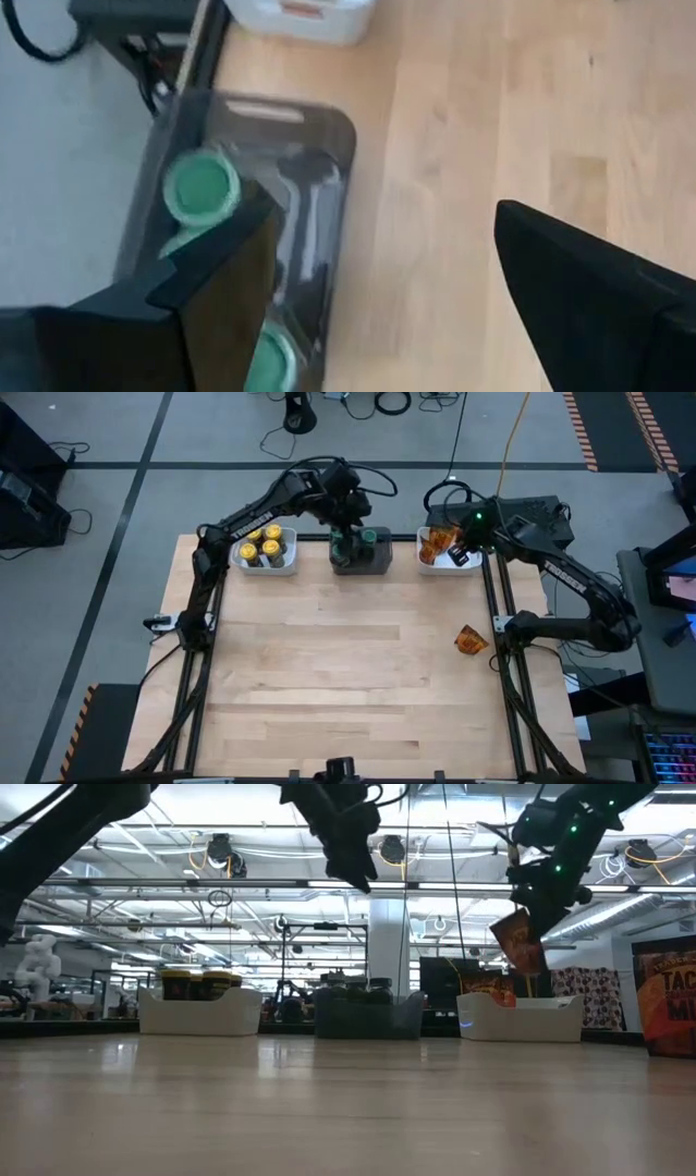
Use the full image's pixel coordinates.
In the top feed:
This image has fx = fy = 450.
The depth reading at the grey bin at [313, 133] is 341 millimetres.
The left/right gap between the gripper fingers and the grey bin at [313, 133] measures 35 millimetres left.
